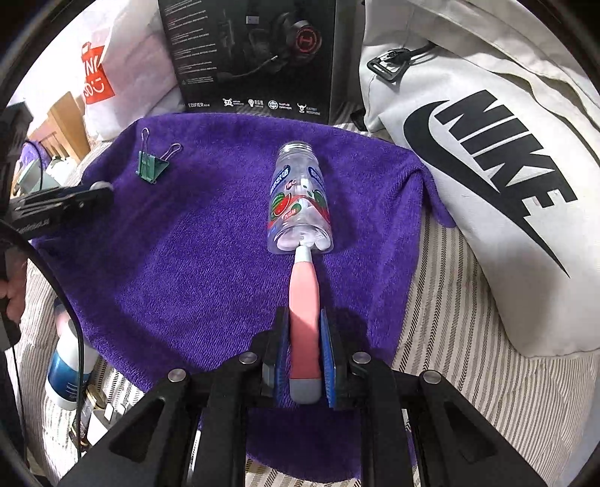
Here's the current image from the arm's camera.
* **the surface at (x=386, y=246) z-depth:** 131 mm.
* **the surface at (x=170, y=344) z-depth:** 115 mm.
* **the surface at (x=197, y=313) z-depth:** 125 mm.
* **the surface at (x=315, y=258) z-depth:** 141 mm.
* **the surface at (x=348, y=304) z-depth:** 128 mm.
